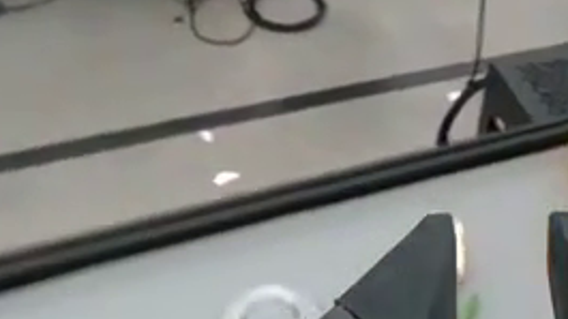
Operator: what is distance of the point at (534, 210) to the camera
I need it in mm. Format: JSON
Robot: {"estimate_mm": 533}
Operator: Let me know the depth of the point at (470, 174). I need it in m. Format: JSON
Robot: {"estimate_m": 0.561}
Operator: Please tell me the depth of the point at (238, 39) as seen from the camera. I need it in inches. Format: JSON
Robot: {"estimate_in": 89.6}
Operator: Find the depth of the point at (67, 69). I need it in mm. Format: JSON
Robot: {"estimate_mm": 2181}
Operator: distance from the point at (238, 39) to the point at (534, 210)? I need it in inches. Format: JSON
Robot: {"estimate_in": 71.9}
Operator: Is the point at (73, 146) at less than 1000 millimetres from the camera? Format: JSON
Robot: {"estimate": false}
